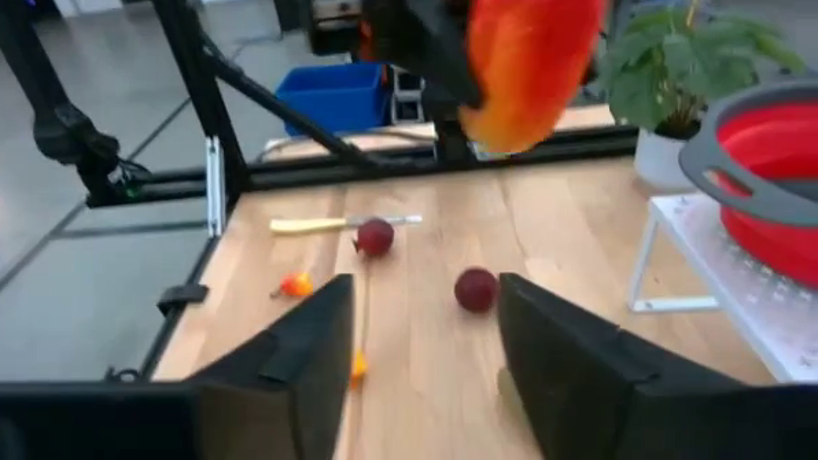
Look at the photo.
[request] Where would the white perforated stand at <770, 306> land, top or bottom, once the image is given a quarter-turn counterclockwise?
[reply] Top.
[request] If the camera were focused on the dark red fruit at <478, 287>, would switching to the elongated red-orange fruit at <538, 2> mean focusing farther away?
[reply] No.
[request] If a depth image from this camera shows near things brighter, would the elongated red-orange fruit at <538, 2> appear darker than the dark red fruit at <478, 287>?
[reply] No.
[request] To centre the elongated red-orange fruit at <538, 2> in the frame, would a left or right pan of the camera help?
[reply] Right.
